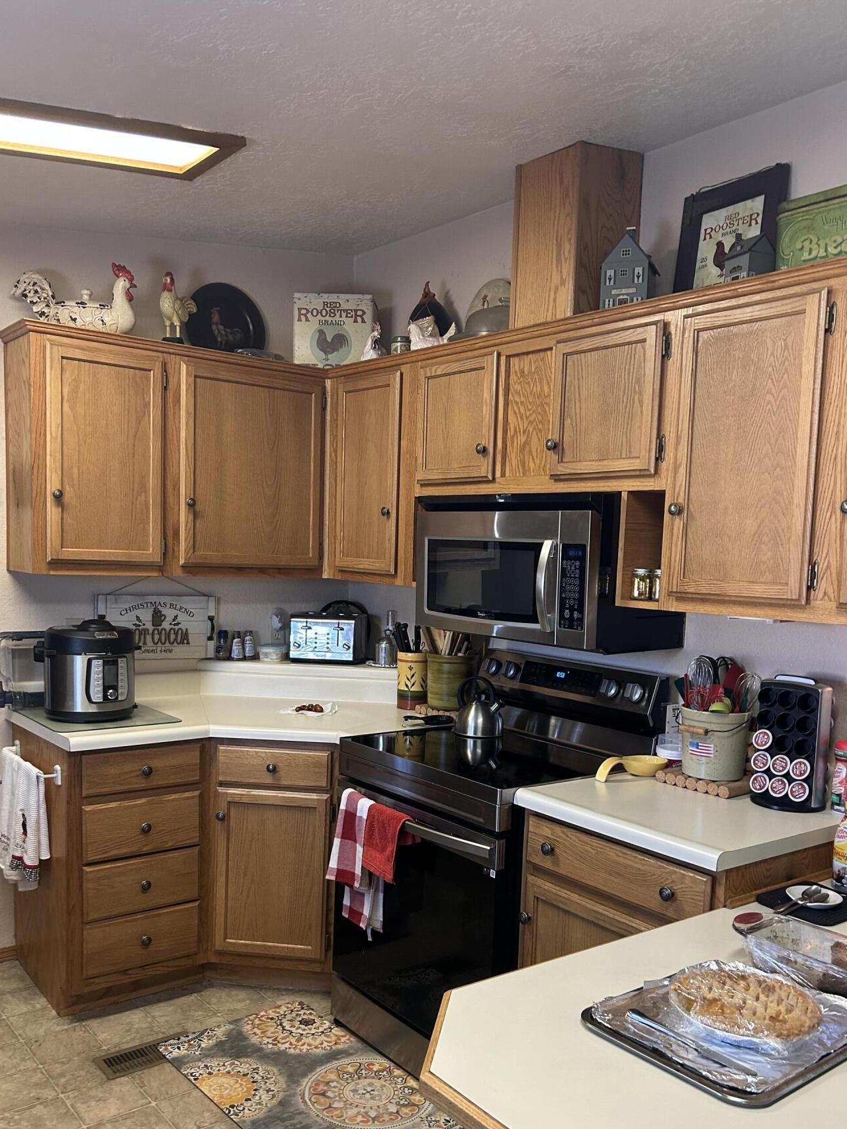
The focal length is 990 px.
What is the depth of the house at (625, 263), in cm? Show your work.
Edge pixels: (629, 227), (628, 304)
Actual span ≈ 21.3 cm
Span in pixels = sqrt((629 - 628)^2 + (304 - 227)^2) = 77 px
Distance = focal length * actual span / span in pixels = 990 * 21.3 / 77 = 273.9 cm
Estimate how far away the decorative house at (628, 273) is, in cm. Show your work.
Edge pixels: (628, 227), (628, 304)
Actual span ≈ 21.4 cm
Span in pixels = 304 - 227 = 77 px
Distance = focal length * actual span / span in pixels = 990 * 21.4 / 77 = 275.1 cm
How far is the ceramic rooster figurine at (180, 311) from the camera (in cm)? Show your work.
Edge pixels: (174, 276), (163, 338)
Actual span ≈ 21.9 cm
Span in pixels = sqrt((174 - 163)^2 + (338 - 276)^2) = 63 px
Distance = focal length * actual span / span in pixels = 990 * 21.9 / 63 = 344.1 cm
